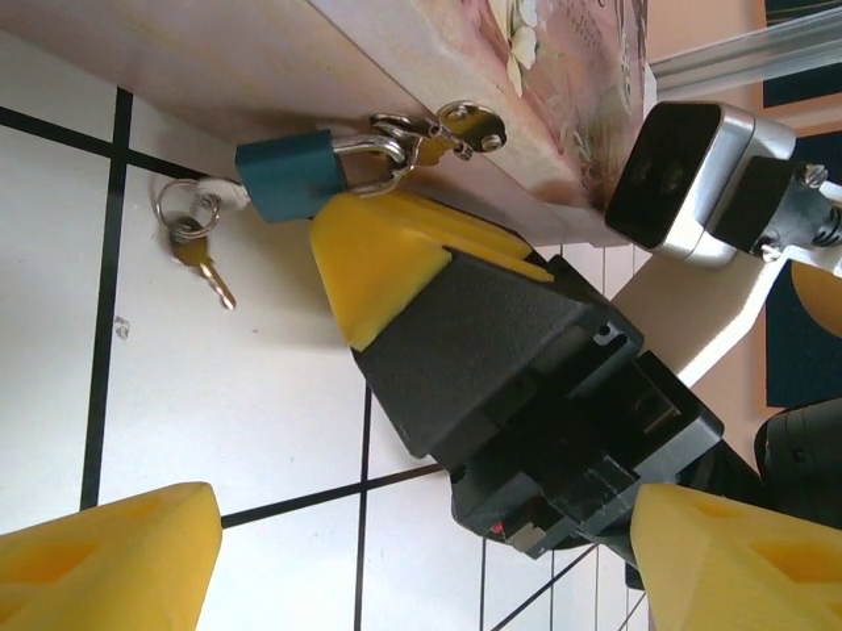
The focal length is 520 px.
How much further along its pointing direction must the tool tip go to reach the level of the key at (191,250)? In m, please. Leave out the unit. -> 0.070
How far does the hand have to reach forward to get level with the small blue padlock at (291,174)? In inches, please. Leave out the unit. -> 2.5
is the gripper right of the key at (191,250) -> yes
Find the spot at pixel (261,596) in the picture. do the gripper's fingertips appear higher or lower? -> higher
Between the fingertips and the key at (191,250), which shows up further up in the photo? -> the key at (191,250)
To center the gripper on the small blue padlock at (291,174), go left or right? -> left
